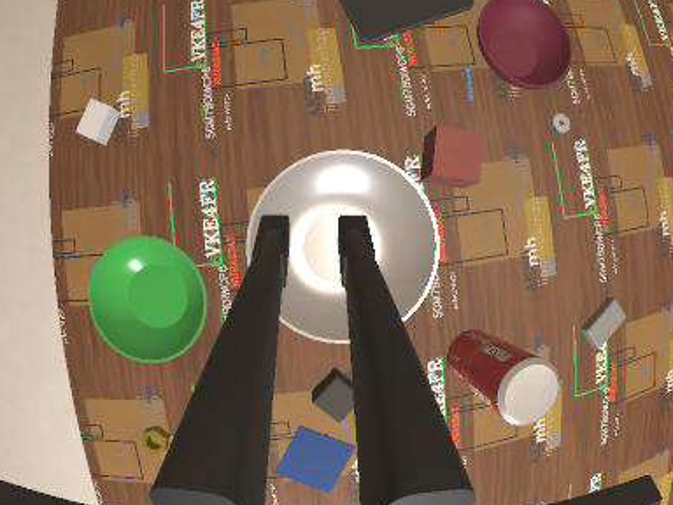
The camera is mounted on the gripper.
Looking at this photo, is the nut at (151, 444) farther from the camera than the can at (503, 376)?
Yes

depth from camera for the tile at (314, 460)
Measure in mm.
425 millimetres

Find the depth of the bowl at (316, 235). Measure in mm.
420 millimetres

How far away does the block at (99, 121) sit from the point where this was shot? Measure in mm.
383 millimetres

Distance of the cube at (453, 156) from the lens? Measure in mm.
385 millimetres

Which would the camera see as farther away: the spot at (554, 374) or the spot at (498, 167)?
The spot at (498, 167)

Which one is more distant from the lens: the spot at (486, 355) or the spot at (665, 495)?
The spot at (665, 495)

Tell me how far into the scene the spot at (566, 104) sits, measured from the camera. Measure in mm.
439 millimetres

